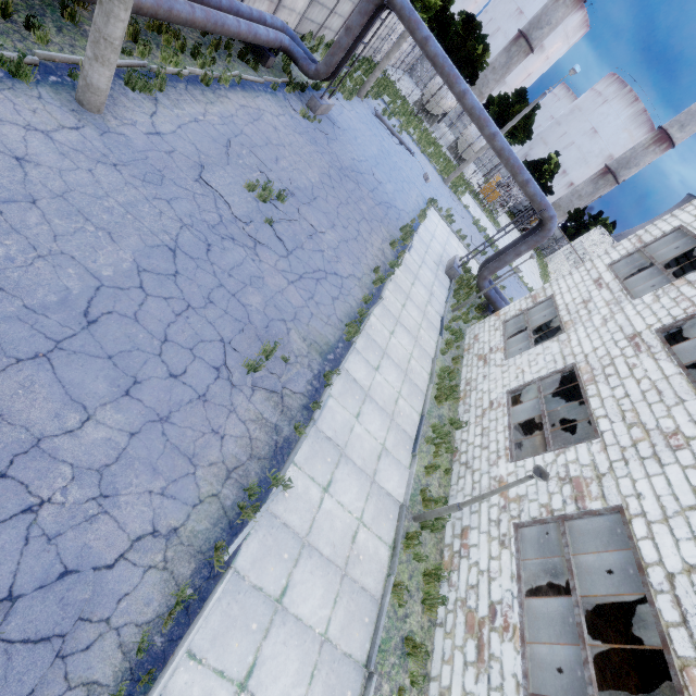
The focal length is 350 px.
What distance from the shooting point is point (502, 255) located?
1711 centimetres

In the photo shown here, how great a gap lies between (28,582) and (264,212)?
8.94 metres

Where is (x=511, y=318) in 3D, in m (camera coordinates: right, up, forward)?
(6.72, 1.23, 14.30)

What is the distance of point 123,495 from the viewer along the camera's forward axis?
15.4 ft

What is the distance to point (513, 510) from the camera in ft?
25.7

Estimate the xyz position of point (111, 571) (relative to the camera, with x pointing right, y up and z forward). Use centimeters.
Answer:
(-289, -273, 425)

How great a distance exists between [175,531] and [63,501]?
1.41 m

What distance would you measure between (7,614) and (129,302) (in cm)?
428

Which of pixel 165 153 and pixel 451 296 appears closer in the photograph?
pixel 165 153

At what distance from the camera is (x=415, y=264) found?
1602 centimetres

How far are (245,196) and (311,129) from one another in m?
7.74

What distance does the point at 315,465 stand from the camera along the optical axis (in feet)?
23.0

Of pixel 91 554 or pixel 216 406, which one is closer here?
pixel 91 554

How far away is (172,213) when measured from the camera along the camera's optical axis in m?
7.58

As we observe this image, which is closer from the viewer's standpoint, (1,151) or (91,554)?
(91,554)

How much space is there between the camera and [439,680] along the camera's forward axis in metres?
6.38

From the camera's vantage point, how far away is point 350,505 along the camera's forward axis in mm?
7148

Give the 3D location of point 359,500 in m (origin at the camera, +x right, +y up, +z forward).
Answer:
(0.24, -3.23, 7.36)

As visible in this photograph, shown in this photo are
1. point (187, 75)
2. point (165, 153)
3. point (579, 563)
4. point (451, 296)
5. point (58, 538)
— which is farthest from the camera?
point (451, 296)

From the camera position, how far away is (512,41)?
7594 cm

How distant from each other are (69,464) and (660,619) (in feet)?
27.4

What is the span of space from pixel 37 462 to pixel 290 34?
19.2 meters

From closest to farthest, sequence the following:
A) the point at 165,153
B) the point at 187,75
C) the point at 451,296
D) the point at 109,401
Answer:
the point at 109,401, the point at 165,153, the point at 187,75, the point at 451,296
